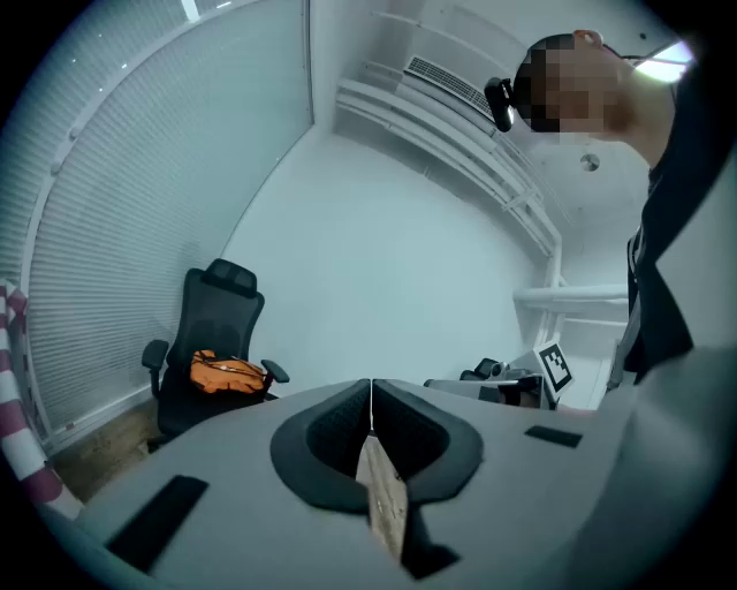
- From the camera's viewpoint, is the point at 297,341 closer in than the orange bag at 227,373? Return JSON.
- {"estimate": false}
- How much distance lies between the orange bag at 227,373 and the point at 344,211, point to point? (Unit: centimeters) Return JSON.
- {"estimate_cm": 145.0}
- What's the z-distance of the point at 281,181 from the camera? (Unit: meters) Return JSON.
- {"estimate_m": 1.323}
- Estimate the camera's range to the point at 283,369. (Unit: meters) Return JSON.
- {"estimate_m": 1.315}
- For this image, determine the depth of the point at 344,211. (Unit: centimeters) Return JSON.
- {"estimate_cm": 145.4}
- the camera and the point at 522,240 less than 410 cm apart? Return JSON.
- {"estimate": true}
